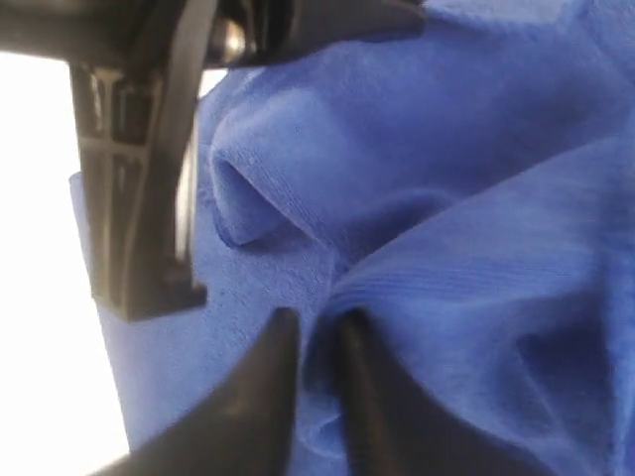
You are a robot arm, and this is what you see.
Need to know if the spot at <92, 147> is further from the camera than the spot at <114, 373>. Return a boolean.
false
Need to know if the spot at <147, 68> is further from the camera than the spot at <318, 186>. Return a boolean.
false
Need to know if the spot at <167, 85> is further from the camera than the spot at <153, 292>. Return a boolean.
false
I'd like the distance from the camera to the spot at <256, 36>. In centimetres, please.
9.9 cm
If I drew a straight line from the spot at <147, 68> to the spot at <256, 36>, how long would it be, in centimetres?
2.5 cm
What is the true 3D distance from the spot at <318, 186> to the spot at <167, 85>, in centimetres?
7.2 cm
